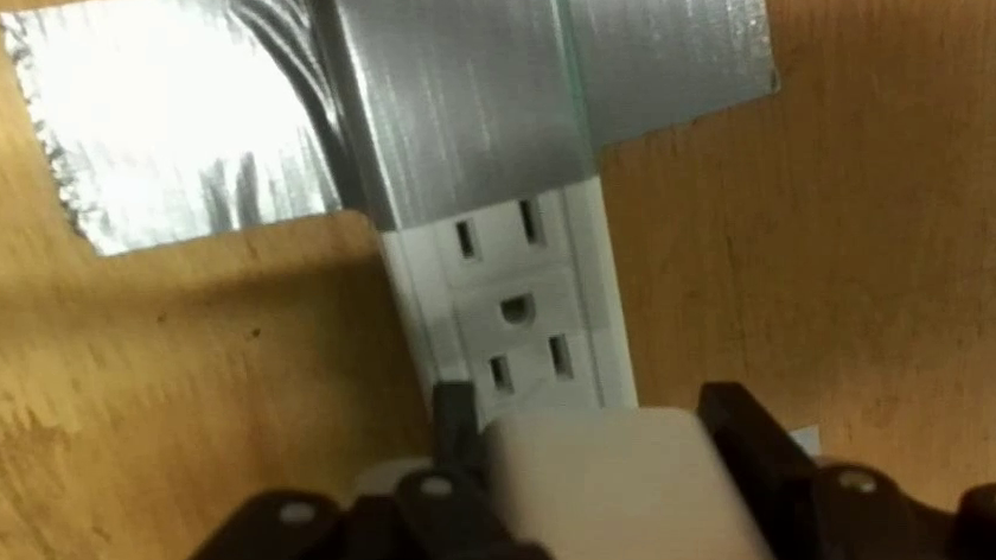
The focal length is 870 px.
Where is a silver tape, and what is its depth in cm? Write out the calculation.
Position in the image: (254, 99)
Opposite edges: (36, 127), (770, 60)
Size in the image = sqrt((770 - 36)**2 + (127 - 60)**2) = 737 px
Actual size ~ 15.6 cm
Distance = focal length * actual size / size in the image = 870 * 15.6 / 737 = 18.4 cm
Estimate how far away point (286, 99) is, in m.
0.179
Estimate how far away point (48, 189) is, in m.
0.180
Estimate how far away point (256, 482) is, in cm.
21.3
